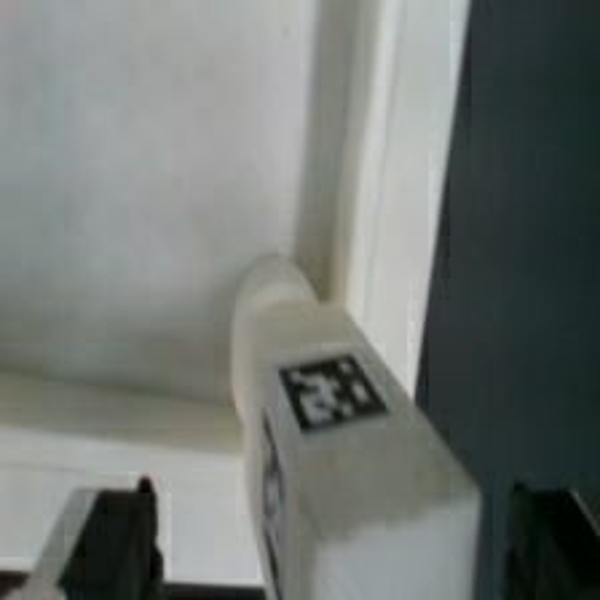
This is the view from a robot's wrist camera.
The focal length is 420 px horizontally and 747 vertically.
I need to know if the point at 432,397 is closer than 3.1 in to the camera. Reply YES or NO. NO
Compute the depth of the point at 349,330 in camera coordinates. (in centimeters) It's roughly 11.5 cm from the lens.
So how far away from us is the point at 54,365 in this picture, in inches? Somewhere near 5.9 in.
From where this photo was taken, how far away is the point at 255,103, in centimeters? The camera is 14.9 cm from the point at 255,103.
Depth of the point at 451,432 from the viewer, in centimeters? The camera is 18.4 cm from the point at 451,432.
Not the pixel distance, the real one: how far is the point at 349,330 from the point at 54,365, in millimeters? My estimate is 106 mm.
